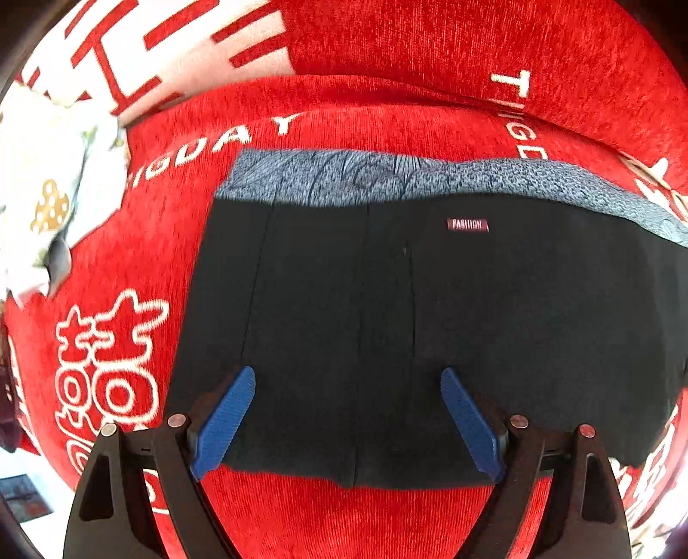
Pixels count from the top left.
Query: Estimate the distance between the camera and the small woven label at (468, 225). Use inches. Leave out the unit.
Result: 5.2
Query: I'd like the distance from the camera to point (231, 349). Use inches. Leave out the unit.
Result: 5.0
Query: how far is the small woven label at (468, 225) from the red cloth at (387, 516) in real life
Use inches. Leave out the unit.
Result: 6.6
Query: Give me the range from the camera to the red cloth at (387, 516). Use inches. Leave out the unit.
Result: 4.0
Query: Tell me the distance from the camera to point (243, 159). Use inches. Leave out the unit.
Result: 6.8
